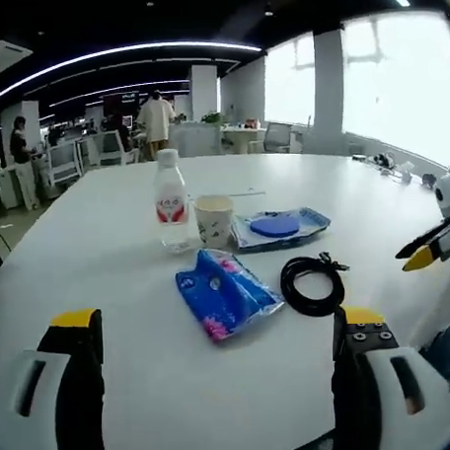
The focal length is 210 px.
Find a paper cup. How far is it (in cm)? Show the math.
Location: (214, 210)
Edge pixels: (197, 222), (231, 222)
Size in pixels = 231 - 197 = 34 px
True size ≈ 5.6 cm
Distance = focal length × true size / size in pixels = 210 × 5.6 / 34 = 34.6 cm
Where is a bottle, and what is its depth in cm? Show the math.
Location: (170, 193)
Edge pixels: (155, 203), (187, 199)
Size in pixels = √((187 - 155)² + (203 - 199)²) = 32 px
True size ≈ 5.0 cm
Distance = focal length × true size / size in pixels = 210 × 5.0 / 32 = 32.8 cm
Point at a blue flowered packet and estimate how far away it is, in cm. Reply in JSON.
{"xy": [225, 297], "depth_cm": 25.5}
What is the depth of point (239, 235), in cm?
39.3
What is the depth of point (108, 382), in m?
0.15
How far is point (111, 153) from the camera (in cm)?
245.6
